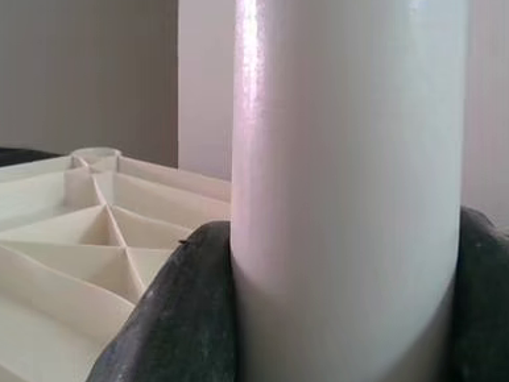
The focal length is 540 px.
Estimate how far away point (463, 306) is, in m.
0.07
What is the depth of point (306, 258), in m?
0.07
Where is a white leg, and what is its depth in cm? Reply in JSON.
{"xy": [352, 0], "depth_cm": 6.4}
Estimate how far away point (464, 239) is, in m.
0.07
